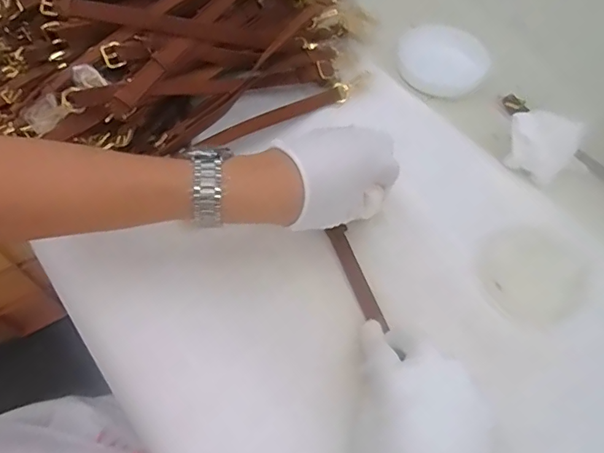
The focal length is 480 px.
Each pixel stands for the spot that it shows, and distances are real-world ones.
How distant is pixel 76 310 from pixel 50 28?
0.279 metres

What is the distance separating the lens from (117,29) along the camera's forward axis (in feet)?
1.556

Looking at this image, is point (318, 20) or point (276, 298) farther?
point (318, 20)

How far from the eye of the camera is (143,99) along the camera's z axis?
1.516 ft

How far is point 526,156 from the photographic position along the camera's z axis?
0.523m

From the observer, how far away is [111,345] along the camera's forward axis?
0.407m

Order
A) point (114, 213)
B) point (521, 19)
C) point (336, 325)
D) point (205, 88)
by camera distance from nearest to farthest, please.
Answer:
point (114, 213) < point (336, 325) < point (205, 88) < point (521, 19)

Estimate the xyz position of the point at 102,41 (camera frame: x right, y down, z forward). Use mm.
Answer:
(-196, -182, 469)

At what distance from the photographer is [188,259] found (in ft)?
1.416

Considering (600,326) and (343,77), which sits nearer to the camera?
(600,326)

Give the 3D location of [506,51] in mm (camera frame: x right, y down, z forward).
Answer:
(274, -235, 643)

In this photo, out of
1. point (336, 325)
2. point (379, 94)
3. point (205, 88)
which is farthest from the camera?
point (379, 94)

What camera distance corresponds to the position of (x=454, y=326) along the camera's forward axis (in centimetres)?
44.2

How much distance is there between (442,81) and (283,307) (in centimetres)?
35.7

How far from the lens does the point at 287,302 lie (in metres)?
0.430

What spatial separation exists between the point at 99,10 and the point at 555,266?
514mm

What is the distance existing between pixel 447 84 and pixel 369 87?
0.102 metres

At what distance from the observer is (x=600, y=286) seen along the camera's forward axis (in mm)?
454

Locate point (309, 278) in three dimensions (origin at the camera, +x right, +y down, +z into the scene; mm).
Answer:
(7, 48, 441)

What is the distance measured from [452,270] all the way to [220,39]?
342 mm

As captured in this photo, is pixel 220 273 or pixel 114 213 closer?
pixel 114 213

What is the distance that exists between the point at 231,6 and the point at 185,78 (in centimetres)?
10.6

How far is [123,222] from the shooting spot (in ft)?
1.221
